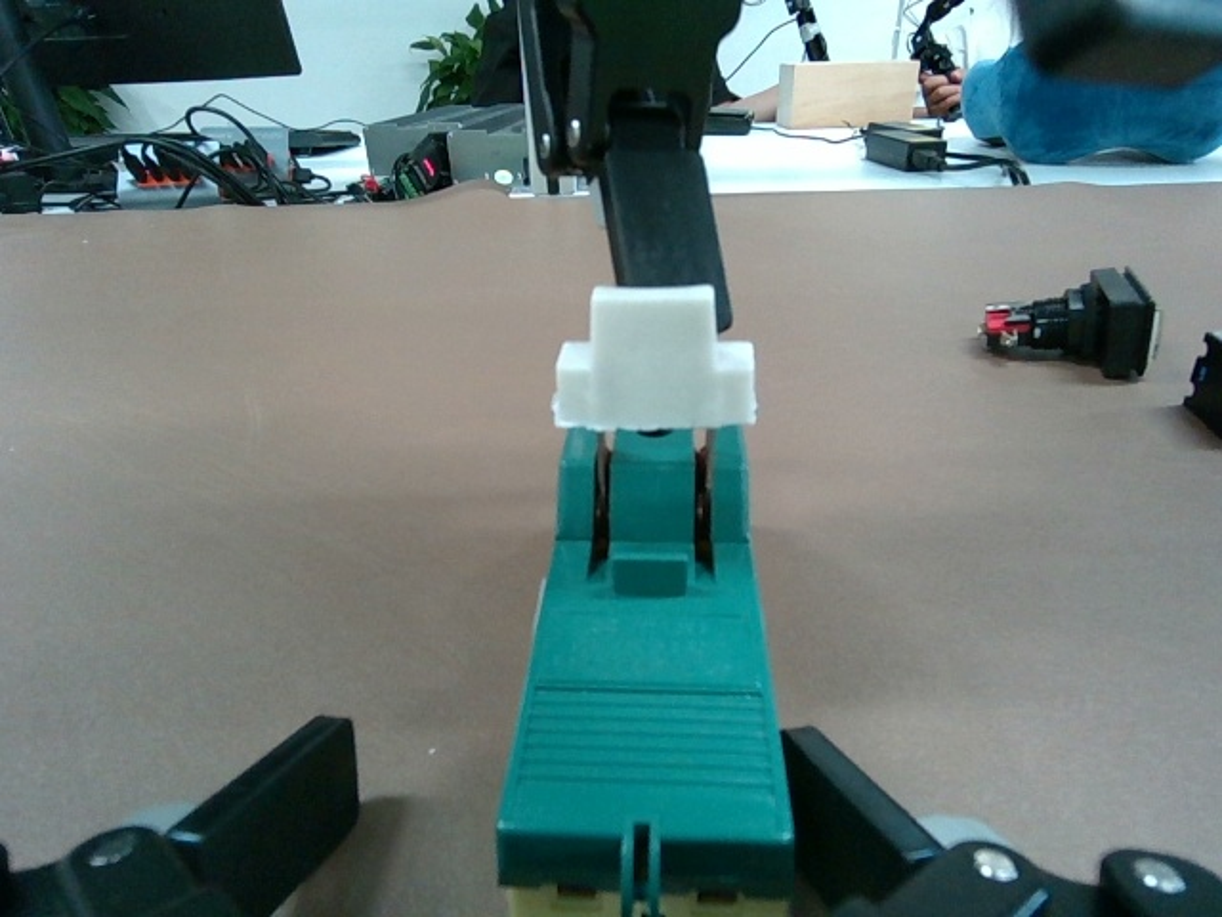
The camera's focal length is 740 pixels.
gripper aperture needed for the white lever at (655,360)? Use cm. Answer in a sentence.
The physical width of the white lever at (655,360) comes out to 2.7cm.
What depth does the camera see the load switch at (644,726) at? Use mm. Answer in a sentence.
In camera coordinates, the load switch at (644,726) has a depth of 119mm.
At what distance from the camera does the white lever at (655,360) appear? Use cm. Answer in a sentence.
The white lever at (655,360) lies at roughly 14.0cm from the camera.
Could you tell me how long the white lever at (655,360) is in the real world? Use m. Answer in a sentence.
The actual length of the white lever at (655,360) is close to 0.038m.
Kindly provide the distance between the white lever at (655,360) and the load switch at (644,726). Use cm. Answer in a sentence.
The real-world distance between the white lever at (655,360) and the load switch at (644,726) is approximately 6.6cm.
